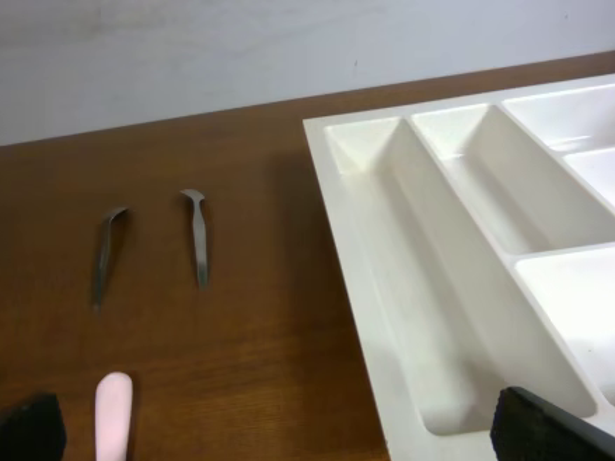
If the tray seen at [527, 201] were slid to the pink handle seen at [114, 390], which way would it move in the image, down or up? down
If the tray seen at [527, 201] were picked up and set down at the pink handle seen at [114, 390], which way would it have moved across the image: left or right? left
